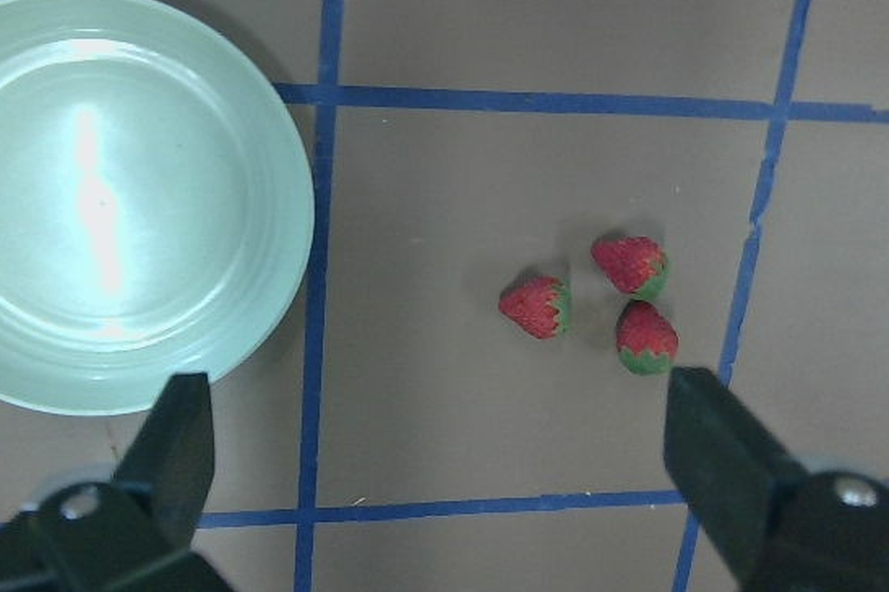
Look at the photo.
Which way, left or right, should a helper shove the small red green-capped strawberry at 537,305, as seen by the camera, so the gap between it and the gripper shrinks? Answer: left
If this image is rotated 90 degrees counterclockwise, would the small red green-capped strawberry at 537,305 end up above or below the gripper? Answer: above
